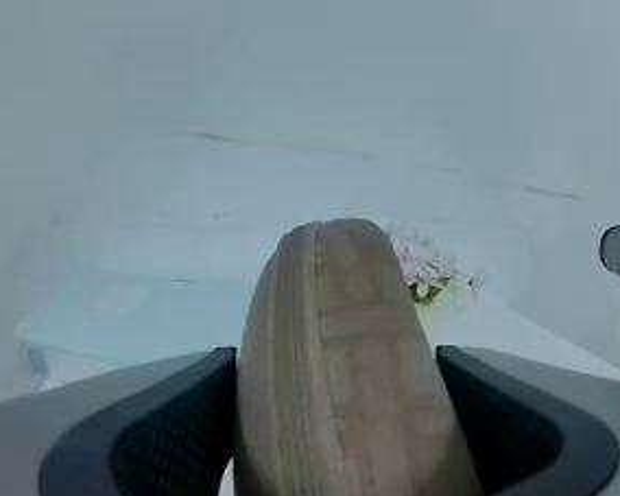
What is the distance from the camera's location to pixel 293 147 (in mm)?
533

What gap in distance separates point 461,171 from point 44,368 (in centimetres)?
73.7

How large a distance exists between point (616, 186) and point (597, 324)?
1.532 feet

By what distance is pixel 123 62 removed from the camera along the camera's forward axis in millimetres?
430

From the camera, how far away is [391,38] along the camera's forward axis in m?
0.511

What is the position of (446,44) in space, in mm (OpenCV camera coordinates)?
(267, -393, 536)

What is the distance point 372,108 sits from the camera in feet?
1.779

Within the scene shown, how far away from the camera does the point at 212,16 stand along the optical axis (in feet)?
1.441

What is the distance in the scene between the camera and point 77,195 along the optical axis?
0.474m

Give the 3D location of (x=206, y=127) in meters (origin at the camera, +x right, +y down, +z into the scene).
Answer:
(-0.168, -0.189, 0.493)

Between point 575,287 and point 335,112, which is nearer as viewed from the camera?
point 335,112

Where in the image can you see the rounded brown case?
(354, 488)

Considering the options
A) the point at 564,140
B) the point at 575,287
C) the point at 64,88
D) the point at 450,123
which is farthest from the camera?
the point at 575,287

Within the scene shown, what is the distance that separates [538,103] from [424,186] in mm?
375

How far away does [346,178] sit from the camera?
56.9 cm

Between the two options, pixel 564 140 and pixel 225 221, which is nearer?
pixel 225 221

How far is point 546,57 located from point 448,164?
40.4 cm

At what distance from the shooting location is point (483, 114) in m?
0.595
